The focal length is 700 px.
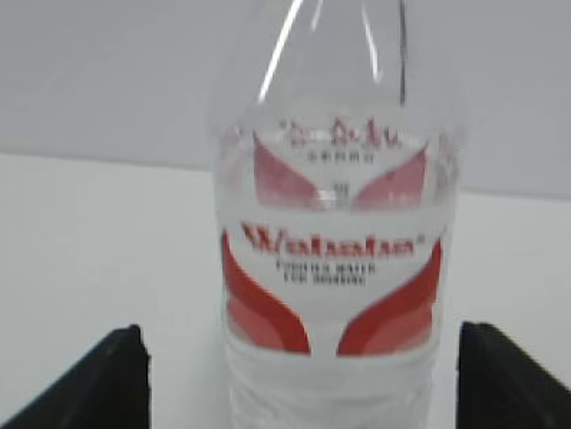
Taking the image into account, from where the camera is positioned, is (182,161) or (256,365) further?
(182,161)

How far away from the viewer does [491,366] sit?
0.328 feet

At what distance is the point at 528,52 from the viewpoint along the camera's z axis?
15.81 inches

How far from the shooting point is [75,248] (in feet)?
1.336

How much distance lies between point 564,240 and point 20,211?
12.85 inches

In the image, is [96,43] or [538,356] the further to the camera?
[96,43]

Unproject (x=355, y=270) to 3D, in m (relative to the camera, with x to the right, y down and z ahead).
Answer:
(0.016, 0.013, 0.164)

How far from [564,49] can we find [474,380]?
0.338m

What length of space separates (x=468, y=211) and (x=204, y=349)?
0.191 m

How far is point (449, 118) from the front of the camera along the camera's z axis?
1.414ft

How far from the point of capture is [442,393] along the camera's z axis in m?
0.303

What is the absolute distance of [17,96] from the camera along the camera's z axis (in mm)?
487

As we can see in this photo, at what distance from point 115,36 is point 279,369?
0.322m

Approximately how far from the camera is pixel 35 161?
1.640ft

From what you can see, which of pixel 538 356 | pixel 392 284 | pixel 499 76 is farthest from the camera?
pixel 499 76

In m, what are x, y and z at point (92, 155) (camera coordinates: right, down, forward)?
(-0.135, -0.041, 0.501)

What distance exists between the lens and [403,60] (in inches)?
16.43

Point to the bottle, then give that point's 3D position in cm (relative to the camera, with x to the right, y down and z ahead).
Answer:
(334, 339), at (1.2, 3.1, 17.6)
